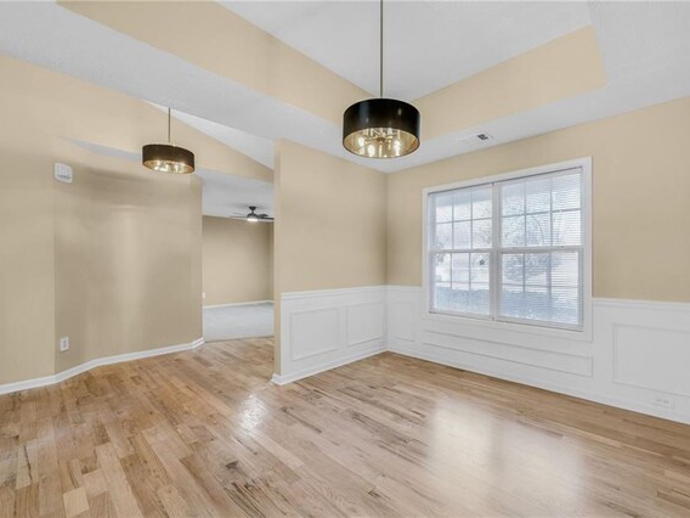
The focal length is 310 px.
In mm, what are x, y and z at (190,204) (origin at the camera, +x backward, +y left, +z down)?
(-4848, 2311, -814)

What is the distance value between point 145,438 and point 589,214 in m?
4.18

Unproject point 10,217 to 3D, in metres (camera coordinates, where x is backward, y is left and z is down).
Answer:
(-3.24, 3.25, -0.41)

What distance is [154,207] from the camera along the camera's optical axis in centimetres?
452

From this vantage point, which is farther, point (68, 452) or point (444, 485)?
point (68, 452)

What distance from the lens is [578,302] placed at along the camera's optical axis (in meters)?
2.92

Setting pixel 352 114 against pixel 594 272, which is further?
pixel 594 272

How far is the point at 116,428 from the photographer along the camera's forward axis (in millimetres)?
2520

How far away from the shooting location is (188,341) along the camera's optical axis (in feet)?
15.9

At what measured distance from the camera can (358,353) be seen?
424 cm

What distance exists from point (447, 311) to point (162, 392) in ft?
10.8

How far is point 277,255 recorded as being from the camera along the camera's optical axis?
11.3 feet

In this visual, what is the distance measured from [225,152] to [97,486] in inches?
163

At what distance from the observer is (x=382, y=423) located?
8.22ft

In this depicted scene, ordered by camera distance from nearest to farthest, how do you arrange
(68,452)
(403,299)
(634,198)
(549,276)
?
1. (68,452)
2. (634,198)
3. (549,276)
4. (403,299)

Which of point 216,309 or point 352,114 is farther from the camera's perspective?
point 216,309

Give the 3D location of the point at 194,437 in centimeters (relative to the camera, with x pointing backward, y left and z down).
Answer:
(-238, 110, 132)

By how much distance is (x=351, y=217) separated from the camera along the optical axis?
4212mm

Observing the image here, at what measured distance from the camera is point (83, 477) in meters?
1.96

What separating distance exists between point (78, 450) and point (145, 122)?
3639mm

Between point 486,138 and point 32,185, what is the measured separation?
4.70 metres

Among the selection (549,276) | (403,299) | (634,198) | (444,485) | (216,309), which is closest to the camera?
(444,485)

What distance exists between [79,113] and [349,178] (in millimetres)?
3120
